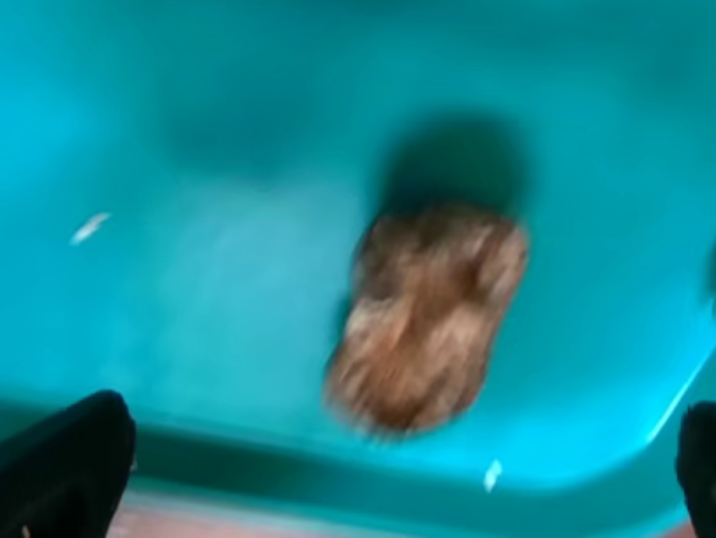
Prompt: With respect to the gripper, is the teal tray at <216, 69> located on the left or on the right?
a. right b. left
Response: b

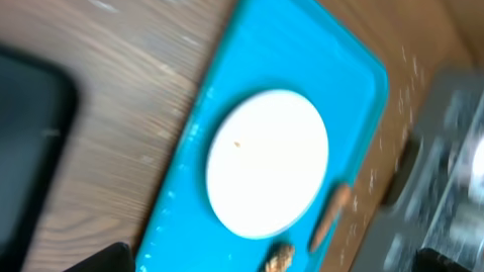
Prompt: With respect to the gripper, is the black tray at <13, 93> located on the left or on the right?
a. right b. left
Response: b

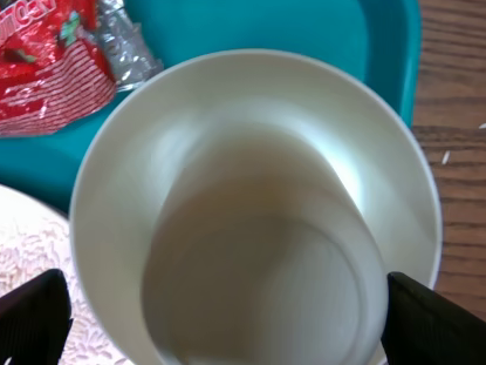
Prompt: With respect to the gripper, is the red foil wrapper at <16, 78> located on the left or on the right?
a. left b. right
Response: a

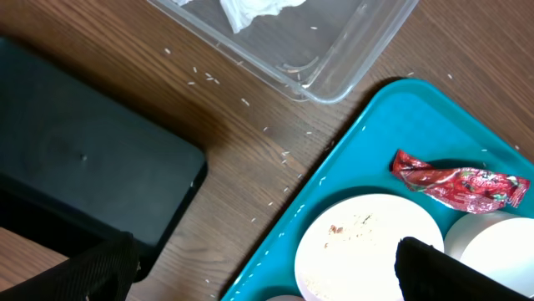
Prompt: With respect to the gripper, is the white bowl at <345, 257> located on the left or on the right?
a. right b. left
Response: a

